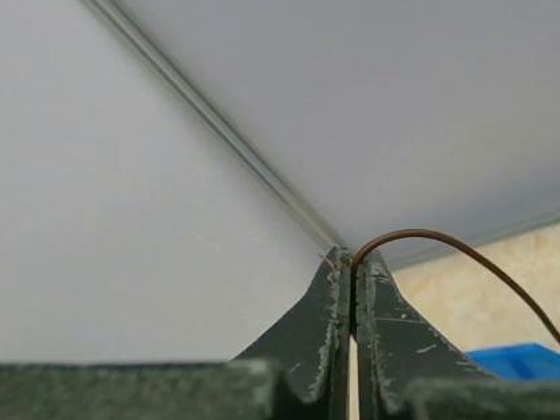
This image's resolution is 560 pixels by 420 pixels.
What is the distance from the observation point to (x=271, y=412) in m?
0.04

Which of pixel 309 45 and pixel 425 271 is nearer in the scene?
pixel 309 45

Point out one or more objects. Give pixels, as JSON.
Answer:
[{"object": "brown wire", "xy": [423, 233]}]

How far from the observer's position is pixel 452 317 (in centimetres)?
88.6

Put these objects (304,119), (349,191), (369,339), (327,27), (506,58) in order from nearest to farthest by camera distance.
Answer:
(369,339), (506,58), (327,27), (304,119), (349,191)

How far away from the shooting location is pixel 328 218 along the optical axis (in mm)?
1130

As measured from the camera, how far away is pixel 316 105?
0.94m

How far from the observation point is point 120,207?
0.87 m

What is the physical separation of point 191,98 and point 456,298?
54.6 cm

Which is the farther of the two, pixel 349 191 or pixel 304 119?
pixel 349 191

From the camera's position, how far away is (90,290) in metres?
0.80

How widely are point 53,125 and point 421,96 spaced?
521 mm

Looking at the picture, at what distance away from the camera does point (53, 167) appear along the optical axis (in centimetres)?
81.4

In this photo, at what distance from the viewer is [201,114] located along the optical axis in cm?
102.1

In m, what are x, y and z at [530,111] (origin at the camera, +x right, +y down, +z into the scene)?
(0.369, -0.145, 0.818)

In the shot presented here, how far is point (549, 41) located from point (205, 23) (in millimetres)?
505

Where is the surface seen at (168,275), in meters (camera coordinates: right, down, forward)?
(-0.159, 0.095, 0.890)

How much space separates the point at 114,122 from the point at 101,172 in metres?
0.09
